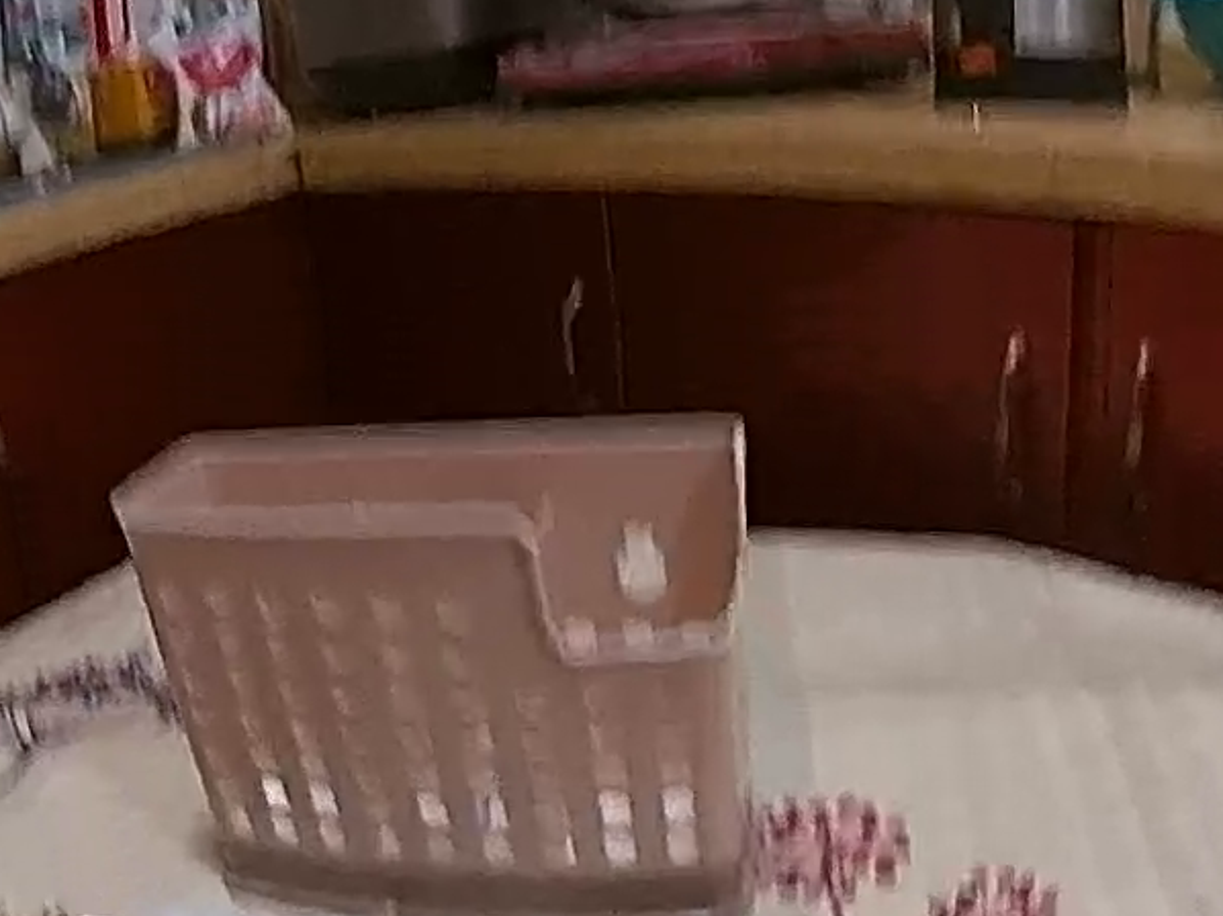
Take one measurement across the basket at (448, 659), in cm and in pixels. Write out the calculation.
Physical span: about 15.5 cm
Opposite edges: (428, 429), (437, 911)
Apparent span = sqrt((437 - 428)^2 + (911 - 429)^2) = 482 px
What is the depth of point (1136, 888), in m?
0.39
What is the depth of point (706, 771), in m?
0.37
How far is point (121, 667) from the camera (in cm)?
60.8
